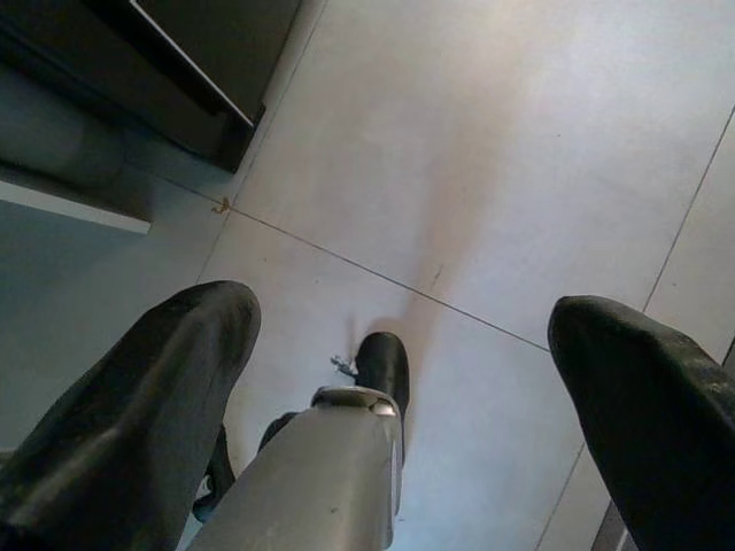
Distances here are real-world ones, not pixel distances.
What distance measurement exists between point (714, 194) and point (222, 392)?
0.69m

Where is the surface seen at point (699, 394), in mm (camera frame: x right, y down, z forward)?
(44, 17, 62)

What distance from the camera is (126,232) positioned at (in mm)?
679

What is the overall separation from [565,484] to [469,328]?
0.769 feet

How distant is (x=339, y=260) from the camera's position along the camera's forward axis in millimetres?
636

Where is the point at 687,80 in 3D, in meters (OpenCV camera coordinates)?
(0.407, -0.242, 0.592)

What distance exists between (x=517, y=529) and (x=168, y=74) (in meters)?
0.68

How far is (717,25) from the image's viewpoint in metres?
0.59

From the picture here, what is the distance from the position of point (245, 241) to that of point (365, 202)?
0.18m

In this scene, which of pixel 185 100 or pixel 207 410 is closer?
pixel 207 410

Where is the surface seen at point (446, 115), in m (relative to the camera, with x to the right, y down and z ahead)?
(0.104, -0.207, 0.622)

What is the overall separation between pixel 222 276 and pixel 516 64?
0.49 metres

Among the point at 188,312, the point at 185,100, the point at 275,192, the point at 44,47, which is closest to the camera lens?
the point at 188,312

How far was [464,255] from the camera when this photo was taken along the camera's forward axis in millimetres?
616

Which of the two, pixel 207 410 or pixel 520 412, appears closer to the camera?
pixel 207 410

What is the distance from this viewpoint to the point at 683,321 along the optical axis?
0.59 m

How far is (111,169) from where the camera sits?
664mm

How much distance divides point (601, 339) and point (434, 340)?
545 millimetres

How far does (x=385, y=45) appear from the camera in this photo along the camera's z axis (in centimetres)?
63.3

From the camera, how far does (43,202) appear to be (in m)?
0.50

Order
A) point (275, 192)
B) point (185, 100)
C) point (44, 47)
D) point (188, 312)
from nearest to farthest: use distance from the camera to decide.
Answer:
point (188, 312) → point (44, 47) → point (185, 100) → point (275, 192)

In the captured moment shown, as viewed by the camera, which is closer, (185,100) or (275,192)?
(185,100)

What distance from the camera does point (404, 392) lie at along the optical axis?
23.54 inches
